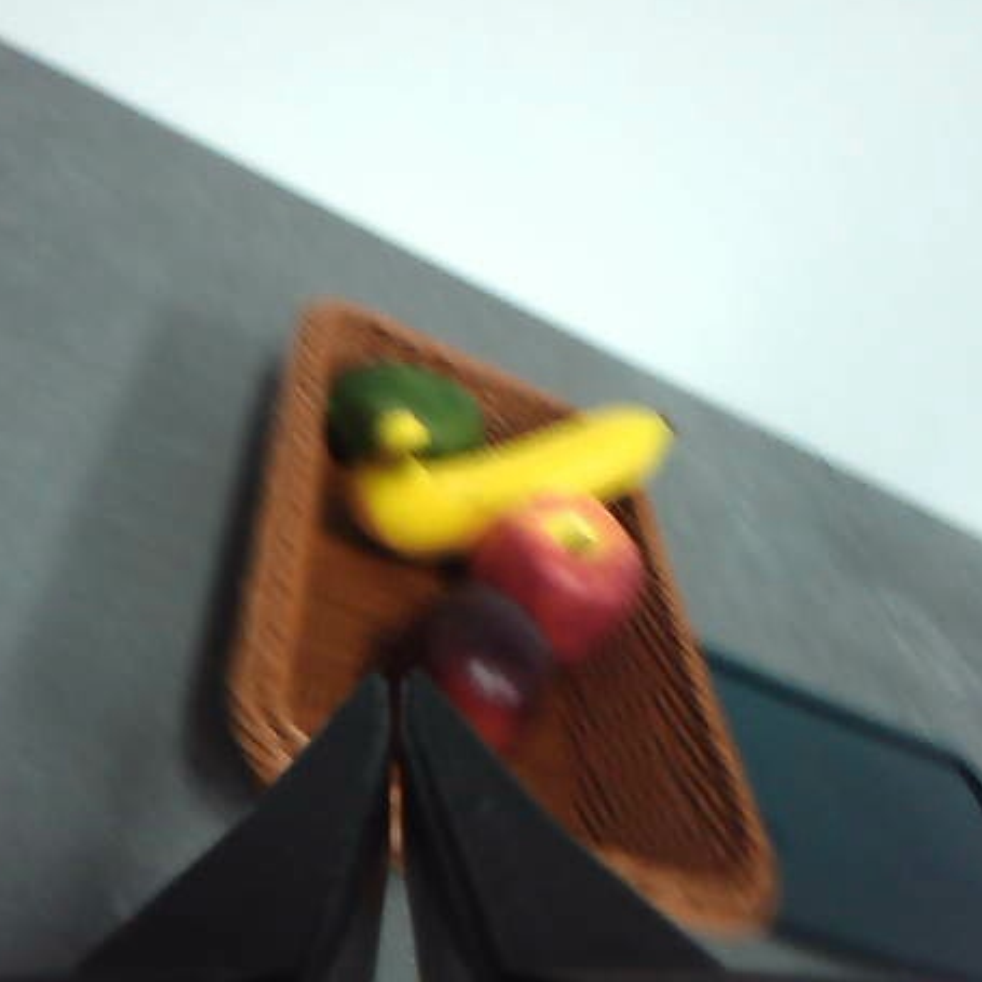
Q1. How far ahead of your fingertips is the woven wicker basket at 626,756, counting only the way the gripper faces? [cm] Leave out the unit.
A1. 21.8

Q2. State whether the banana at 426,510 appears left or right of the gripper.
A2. right

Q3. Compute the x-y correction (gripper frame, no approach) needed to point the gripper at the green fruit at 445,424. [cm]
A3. 2.2 to the right; 7.0 down

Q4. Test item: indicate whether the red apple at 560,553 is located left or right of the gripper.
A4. right

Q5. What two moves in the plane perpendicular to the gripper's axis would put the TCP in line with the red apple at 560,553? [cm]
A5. 6.4 to the right; 9.8 down

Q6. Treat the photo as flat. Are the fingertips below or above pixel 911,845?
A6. above

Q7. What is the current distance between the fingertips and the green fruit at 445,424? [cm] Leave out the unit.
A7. 33.9

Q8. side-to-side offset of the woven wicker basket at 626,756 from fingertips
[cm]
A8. 9.0 to the right

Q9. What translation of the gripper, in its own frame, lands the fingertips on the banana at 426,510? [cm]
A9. 1.1 to the right; 8.6 down; 26.6 forward

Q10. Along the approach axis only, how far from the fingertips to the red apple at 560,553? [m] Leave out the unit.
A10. 0.249

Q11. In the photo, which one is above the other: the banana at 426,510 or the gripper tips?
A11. the banana at 426,510

